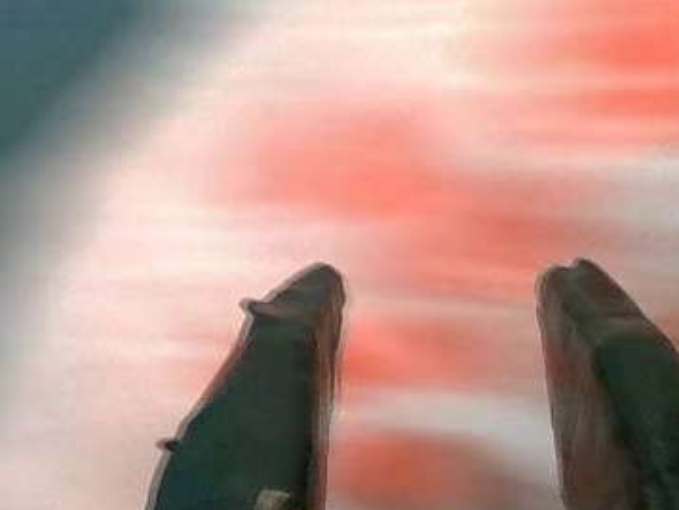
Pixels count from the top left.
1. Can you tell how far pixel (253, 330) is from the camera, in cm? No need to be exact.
I'd say 9 centimetres.
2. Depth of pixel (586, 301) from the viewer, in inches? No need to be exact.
Depth: 4 inches.
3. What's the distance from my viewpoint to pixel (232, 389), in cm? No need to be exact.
About 8 centimetres.
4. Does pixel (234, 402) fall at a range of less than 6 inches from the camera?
Yes.
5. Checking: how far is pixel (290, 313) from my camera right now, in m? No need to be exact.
It's about 0.09 metres away.
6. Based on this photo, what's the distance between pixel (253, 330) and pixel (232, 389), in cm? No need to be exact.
Straight line: 1 centimetre.
